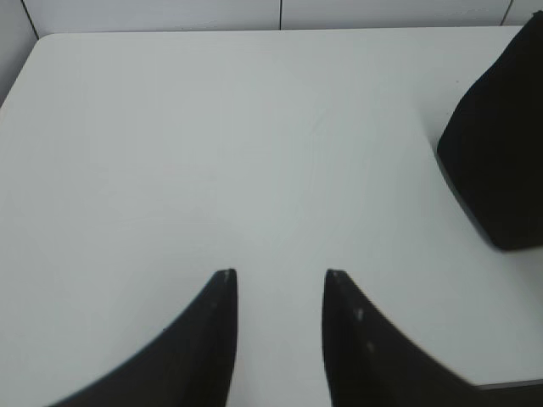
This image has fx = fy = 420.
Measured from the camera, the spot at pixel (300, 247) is 39 cm away.
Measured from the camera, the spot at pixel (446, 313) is 35 cm away.
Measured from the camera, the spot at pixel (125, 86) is 56 cm away.
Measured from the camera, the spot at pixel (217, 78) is 58 cm away.
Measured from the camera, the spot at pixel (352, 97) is 56 cm away.
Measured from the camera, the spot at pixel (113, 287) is 35 cm away.
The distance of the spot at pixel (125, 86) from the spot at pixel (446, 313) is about 47 cm.
